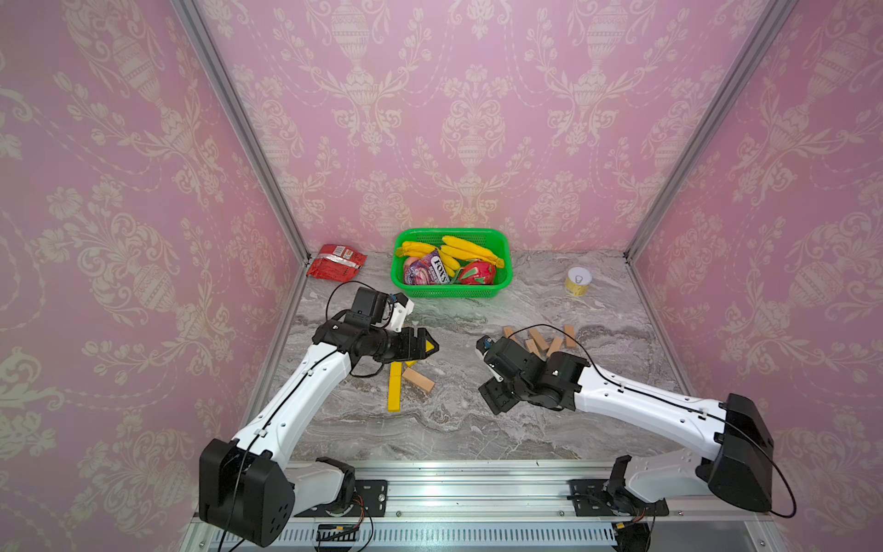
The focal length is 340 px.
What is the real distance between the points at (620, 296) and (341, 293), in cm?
91.5
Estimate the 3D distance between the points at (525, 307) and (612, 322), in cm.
26.6
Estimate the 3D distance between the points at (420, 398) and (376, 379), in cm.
13.5
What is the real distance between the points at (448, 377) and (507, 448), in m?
0.231
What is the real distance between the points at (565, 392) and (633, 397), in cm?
9.1
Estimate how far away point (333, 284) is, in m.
1.146
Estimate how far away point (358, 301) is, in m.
0.629
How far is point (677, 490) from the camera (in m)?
0.547
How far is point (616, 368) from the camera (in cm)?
95.1
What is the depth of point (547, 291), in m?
1.130
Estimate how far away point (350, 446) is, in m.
0.830
